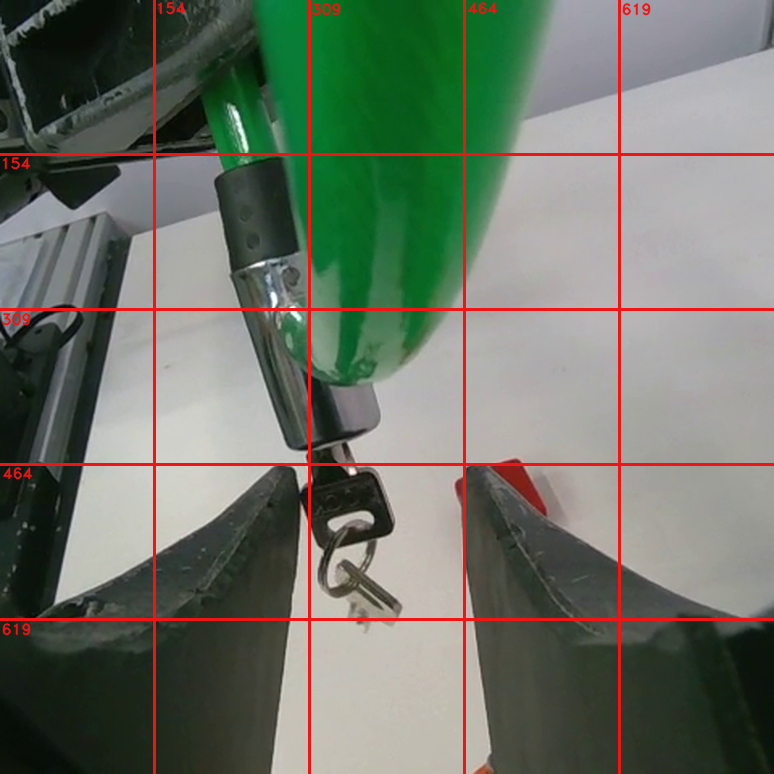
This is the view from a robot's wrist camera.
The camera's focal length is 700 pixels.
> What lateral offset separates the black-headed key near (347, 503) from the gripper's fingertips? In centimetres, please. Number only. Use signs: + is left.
0.6
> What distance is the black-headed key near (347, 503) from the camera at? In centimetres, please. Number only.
14.4
